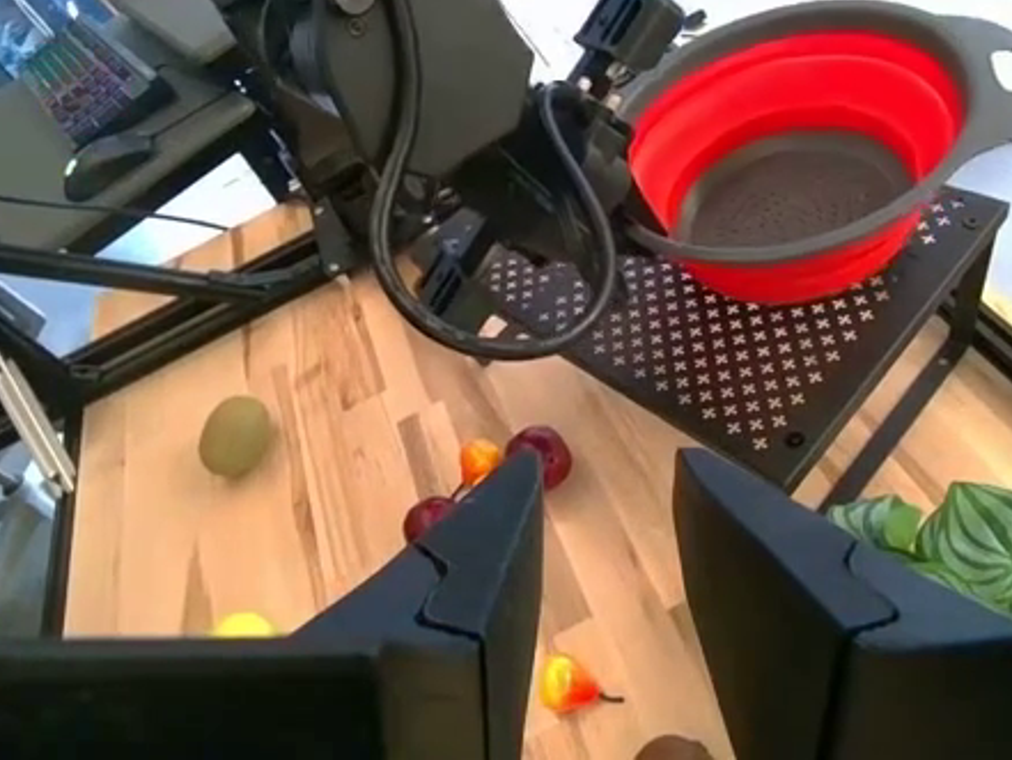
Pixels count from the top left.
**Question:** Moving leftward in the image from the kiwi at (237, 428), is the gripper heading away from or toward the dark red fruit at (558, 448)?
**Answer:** away from

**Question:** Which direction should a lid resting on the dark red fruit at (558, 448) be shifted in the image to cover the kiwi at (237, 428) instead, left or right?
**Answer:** left

